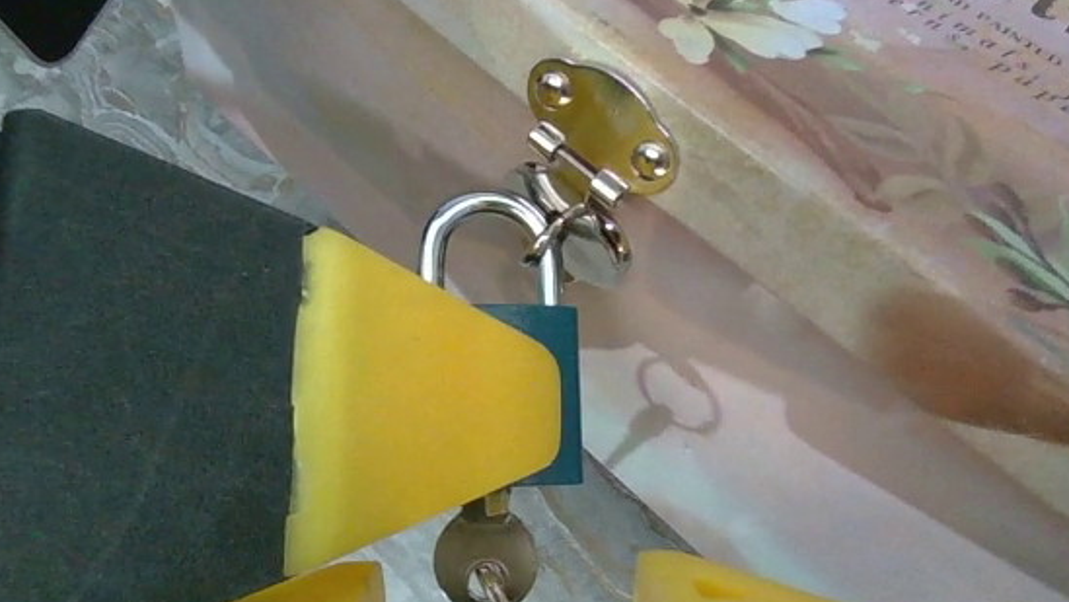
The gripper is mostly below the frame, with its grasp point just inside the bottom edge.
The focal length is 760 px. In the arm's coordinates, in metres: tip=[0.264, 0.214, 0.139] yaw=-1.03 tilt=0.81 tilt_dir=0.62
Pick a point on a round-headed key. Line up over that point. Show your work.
Round-headed key: pixel (485, 562)
Where the gripper would land: (516, 591)
Gap right in the image ≈ -0.003 m
Gap up in the image ≈ 0.004 m
Image right, in the arm's axes = (cos(yaw), sin(yaw)) = (cos(-1.03), sin(-1.03)) = (0.515, -0.857)
Image up, in the arm's axes = (-sin(yaw), cos(yaw)) = (0.857, 0.515)
Move = gap right · image right + gap up · image up = -0.003 · (0.515, -0.857) + 0.004 · (0.857, 0.515) = (0.002, 0.005) m
Target = tip + move = (0.264, 0.214) + (0.002, 0.005) = (0.266, 0.219) m
Length of the move = √(0.002² + 0.005²) = 0.005 m
Lined up to begin with (within 0.02 m)? 0.005 < 0.02, so yes
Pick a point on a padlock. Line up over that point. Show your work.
Padlock: pixel (569, 398)
Where the gripper would land: (516, 591)
Gap right in the image ≈ 0.008 m
Gap up in the image ≈ 0.025 m
Image right, in the arm's axes = (cos(yaw), sin(yaw)) = (cos(-1.03), sin(-1.03)) = (0.515, -0.857)
Image up, in the arm's axes = (-sin(yaw), cos(yaw)) = (0.857, 0.515)
Move = gap right · image right + gap up · image up = 0.008 · (0.515, -0.857) + 0.025 · (0.857, 0.515) = (0.026, 0.006) m
Target = tip + move = (0.264, 0.214) + (0.026, 0.006) = (0.290, 0.220) m
Length of the move = √(0.026² + 0.006²) = 0.027 m
Lined up to begin with (within 0.02 m)? 0.027 ≥ 0.02, so no
